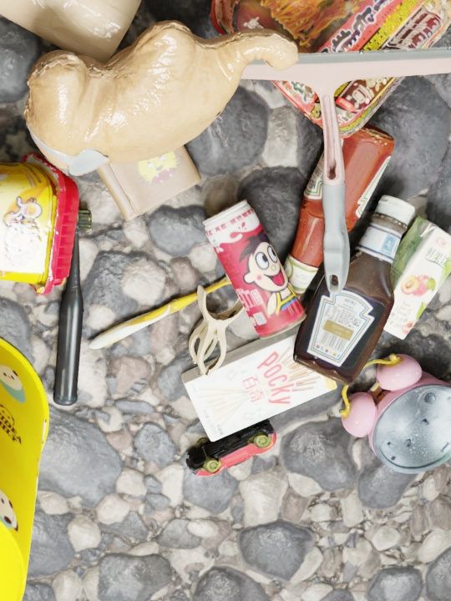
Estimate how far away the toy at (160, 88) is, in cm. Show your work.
Edge pixels: (26, 125), (298, 52)
Physical span ≈ 23.5 cm
Span in pixels = sqrt((298 - 26)^2 + (125 - 52)^2) = 282 px
Focal length ≈ 770 px
Distance = focal length * physical span / span in pixels = 770 * 23.5 / 282 = 64.2 cm
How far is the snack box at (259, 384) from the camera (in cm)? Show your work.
Edge pixels: (208, 438), (336, 383)
Physical span ≈ 15.5 cm
Span in pixels = sqrt((336 - 208)^2 + (438 - 383)^2) = 139 px
Distance = focal length * physical span / span in pixels = 770 * 15.5 / 139 = 85.9 cm
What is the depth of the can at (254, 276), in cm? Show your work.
Edge pixels: (223, 210), (285, 330)
Physical span ≈ 13.5 cm
Span in pixels = sqrt((285 - 223)^2 + (330 - 210)^2) = 135 px
Distance = focal length * physical span / span in pixels = 770 * 13.5 / 135 = 77.0 cm
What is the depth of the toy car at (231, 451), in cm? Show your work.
Edge pixels: (185, 463), (276, 433)
Physical span ≈ 10.8 cm
Span in pixels = sqrt((276 - 185)^2 + (463 - 433)^2) = 96 px
Distance = focal length * physical span / span in pixels = 770 * 10.8 / 96 = 86.6 cm
